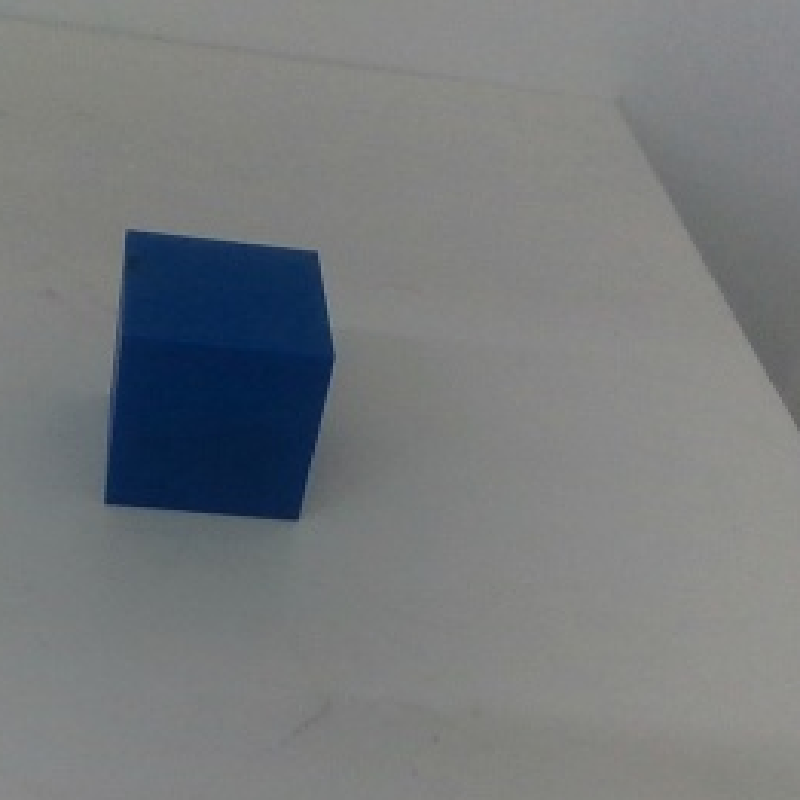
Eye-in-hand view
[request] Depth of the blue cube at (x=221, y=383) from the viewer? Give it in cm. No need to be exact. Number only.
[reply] 33
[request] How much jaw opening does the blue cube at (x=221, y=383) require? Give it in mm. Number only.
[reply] 52
